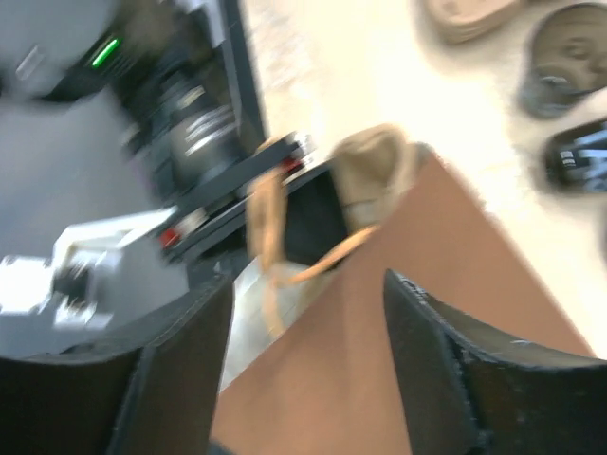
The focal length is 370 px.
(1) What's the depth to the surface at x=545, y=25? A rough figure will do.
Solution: The estimated depth of the surface at x=545, y=25 from the camera is 36 cm.
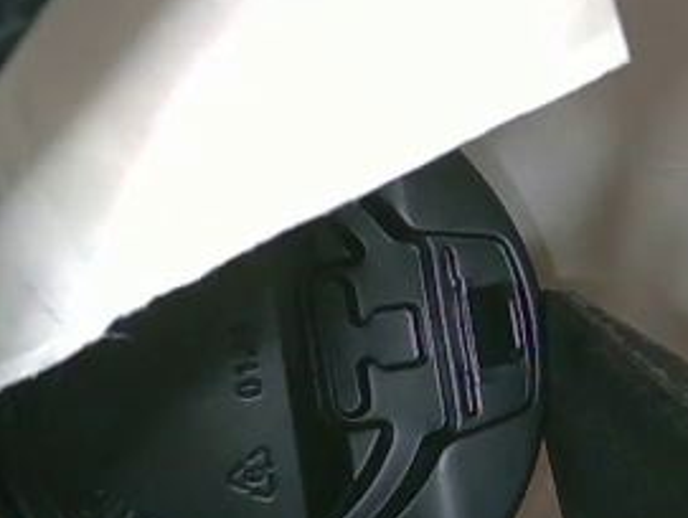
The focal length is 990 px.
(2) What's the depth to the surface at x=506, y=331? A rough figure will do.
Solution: The estimated depth of the surface at x=506, y=331 from the camera is 14 cm.
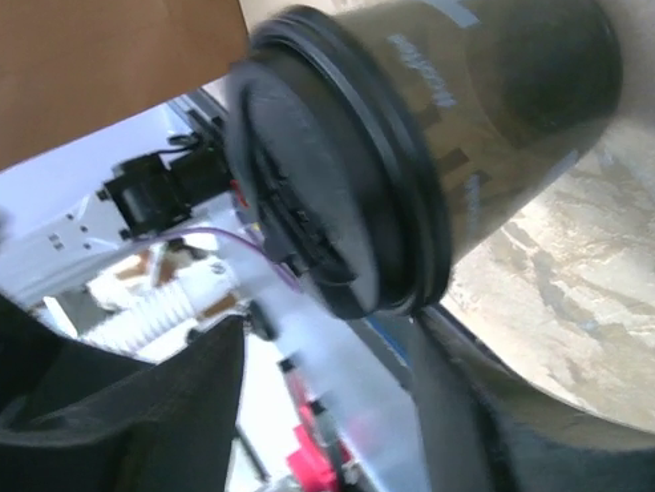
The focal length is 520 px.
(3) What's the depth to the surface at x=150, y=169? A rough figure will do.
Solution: The estimated depth of the surface at x=150, y=169 from the camera is 58 cm.
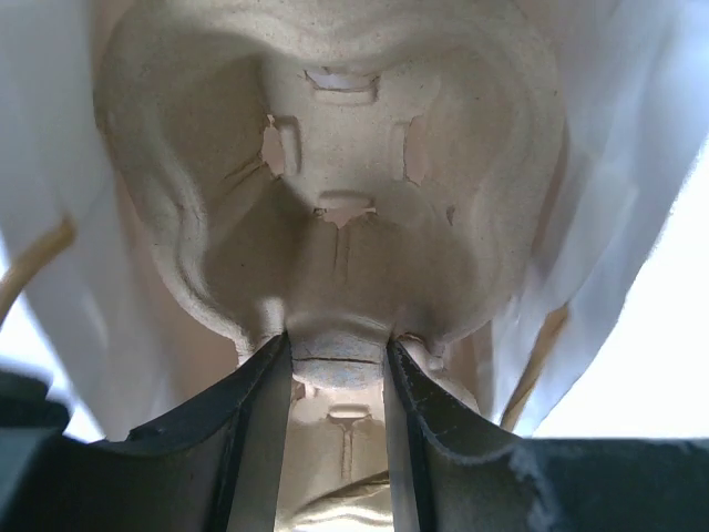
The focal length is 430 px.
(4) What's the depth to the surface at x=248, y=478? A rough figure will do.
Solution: The estimated depth of the surface at x=248, y=478 from the camera is 8 cm.
